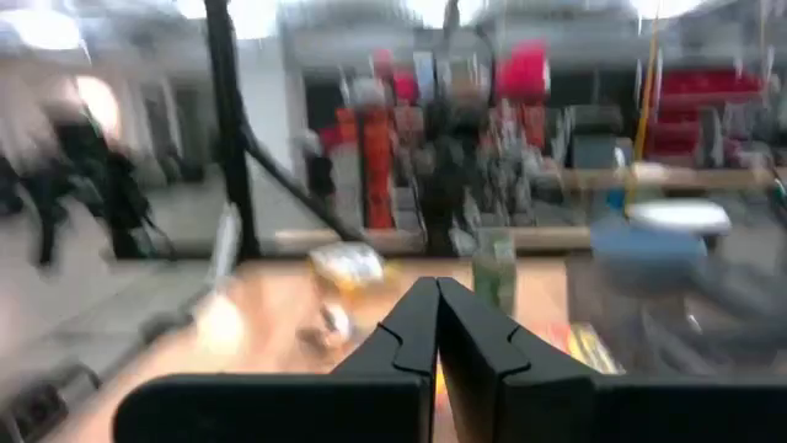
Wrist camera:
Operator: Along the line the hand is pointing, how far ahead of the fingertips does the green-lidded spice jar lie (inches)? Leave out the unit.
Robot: 13.2
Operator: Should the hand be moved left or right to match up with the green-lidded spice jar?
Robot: right
